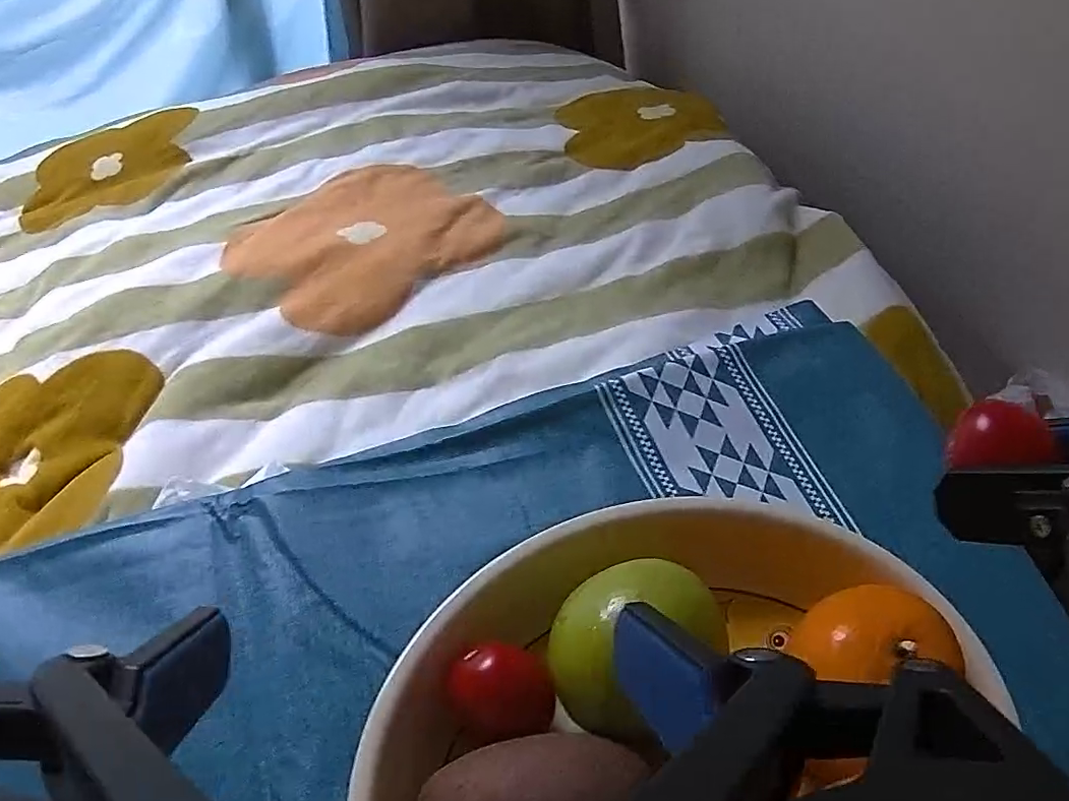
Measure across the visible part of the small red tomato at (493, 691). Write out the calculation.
Real size ≈ 3.0 cm
Edges: (448, 701), (551, 679)
Size in pixels = √((551 − 448)² + (701 − 679)²) = 105 px
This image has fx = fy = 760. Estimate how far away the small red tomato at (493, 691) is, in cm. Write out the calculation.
Depth = focal length × real size / size in pixels = 760 × 3.0 / 105 = 21.7 cm
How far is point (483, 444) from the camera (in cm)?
31.1
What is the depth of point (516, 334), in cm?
64.6
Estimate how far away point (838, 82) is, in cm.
78.4
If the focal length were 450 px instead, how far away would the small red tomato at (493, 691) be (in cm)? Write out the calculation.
Depth = focal length × real size / size in pixels = 450 × 3.0 / 105 = 12.9 cm
